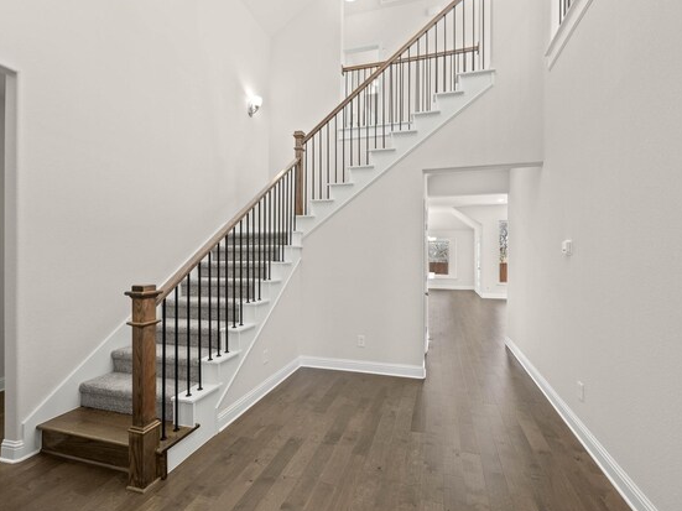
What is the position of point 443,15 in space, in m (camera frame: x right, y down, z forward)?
(1.13, -2.62, 3.82)

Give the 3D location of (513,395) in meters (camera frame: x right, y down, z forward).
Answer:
(1.62, 1.32, 3.28)

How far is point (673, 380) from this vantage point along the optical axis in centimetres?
151

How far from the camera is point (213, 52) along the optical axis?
431 centimetres

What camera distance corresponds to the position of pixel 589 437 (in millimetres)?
2320

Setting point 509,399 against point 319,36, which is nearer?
point 509,399

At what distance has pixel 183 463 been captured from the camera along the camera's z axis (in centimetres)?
229

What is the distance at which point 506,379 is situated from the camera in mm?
3693

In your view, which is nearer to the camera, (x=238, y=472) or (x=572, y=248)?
(x=238, y=472)

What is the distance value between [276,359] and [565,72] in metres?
3.65

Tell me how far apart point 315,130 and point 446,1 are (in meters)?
3.89

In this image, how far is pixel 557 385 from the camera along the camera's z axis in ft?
9.79

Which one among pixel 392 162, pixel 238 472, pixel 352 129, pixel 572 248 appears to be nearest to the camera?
pixel 238 472

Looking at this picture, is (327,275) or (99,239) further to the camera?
(327,275)

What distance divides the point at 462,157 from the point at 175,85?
306cm

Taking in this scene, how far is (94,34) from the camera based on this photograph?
9.39 feet

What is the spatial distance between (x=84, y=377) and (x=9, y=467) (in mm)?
642

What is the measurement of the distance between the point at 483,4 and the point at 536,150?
5.86 feet

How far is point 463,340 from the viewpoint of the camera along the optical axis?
5.37m

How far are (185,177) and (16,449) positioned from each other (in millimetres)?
2598

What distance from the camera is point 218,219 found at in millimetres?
4408

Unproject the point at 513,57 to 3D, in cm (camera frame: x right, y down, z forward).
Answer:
(174, -200, 351)

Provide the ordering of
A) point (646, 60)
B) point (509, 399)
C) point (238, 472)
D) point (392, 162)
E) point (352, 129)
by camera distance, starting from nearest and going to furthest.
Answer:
1. point (646, 60)
2. point (238, 472)
3. point (509, 399)
4. point (392, 162)
5. point (352, 129)
